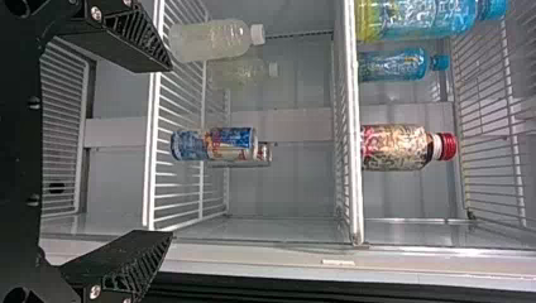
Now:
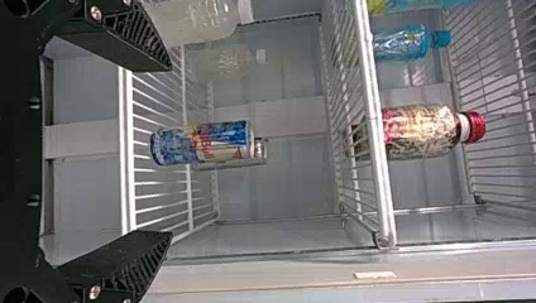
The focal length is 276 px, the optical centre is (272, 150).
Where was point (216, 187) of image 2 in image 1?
[227, 183]
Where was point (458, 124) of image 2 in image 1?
[430, 143]
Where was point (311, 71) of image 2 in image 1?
[321, 83]
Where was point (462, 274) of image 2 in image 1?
[409, 268]
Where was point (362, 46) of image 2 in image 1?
[348, 72]
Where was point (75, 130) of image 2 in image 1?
[110, 124]
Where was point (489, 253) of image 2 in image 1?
[445, 256]
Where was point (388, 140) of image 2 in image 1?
[367, 153]
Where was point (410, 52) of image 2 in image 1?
[408, 73]
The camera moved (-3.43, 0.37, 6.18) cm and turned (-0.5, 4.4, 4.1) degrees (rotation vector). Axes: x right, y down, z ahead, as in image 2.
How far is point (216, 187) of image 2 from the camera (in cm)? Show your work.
Same point in image 1: (227, 183)
Lens distortion: small
With the camera's turn undone = (227, 183) rotated by (0.5, -4.4, -4.1) degrees = (207, 185)
Disparity in x = 207 − 216 = -9 px, too small to triangulate
Estimated depth ≈ 64.6 cm
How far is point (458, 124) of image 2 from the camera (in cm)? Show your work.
Same point in image 1: (430, 143)
Lens distortion: small
With the camera's turn undone = (430, 143) rotated by (0.5, -4.4, -4.1) degrees = (402, 131)
Disparity in x = 402 − 458 = -56 px
Pixels from centre = 402 − 272 = 130 px
Depth = (focal length × move right − pixels from centre × move ahead) ÷ disparity = (276 × (-3.43) − 130 × 6.18) ÷ (-56) = (-946.68 − 803.4) ÷ (-56) = -1750.08 ÷ (-56) = 31.3 cm
